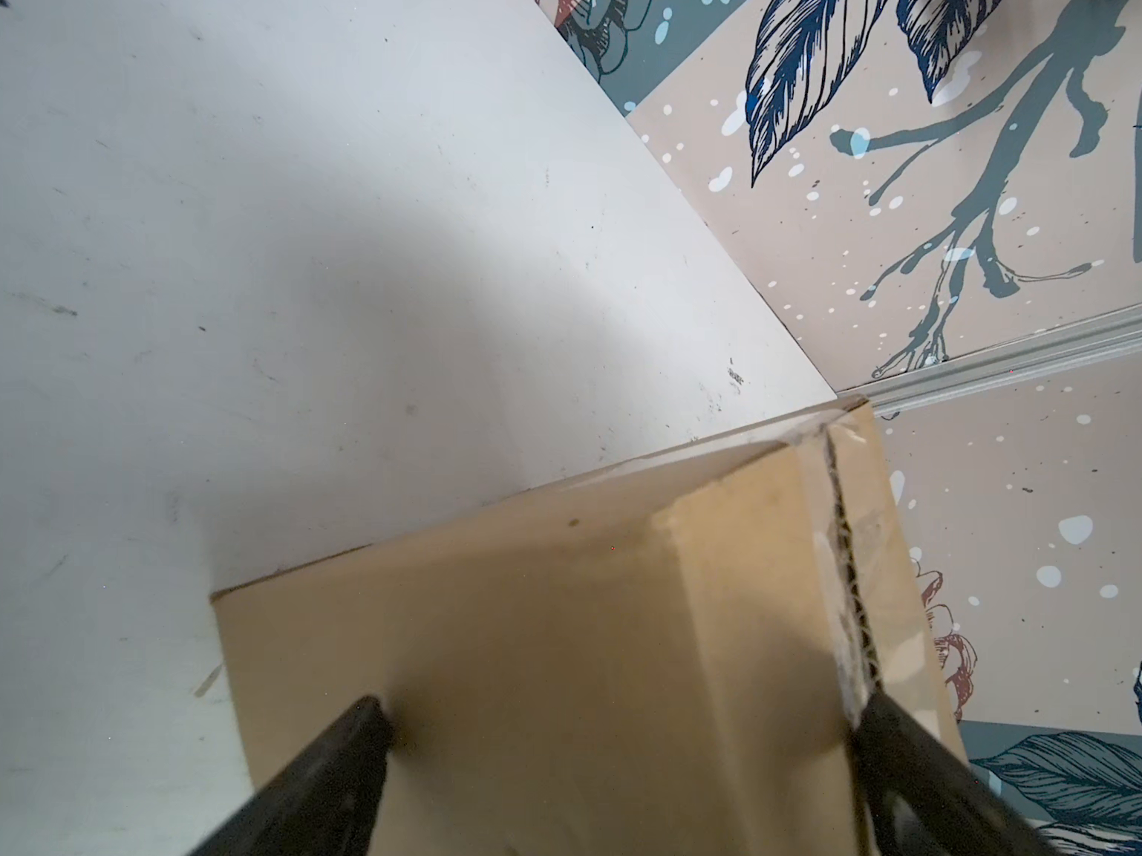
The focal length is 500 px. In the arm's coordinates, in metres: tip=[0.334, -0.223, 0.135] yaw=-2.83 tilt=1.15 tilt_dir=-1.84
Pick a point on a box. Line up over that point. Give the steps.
Box: at (613, 647)
Going straight down, the gripper lands at: (613, 719)
Gap right in the image ≈ -0.028 m
Gap up in the image ≈ 0.011 m
Image right, in the arm's axes = (cos(yaw), sin(yaw)) = (cos(-2.83), sin(-2.83)) = (-0.952, -0.307)
Image up, in the arm's axes = (-sin(yaw), cos(yaw)) = (0.307, -0.952)
Move = gap right * image right + gap up * image up = -0.028 * (-0.952, -0.307) + 0.011 * (0.307, -0.952) = (0.030, -0.002) m
Goal = tip + move = (0.334, -0.223) + (0.030, -0.002) = (0.364, -0.225) m
Distance to move = sqrt(0.030^2 + (-0.002)^2) = 0.030 m
Already lined up (within 0.02 m)? 0.030 >= 0.02, so no
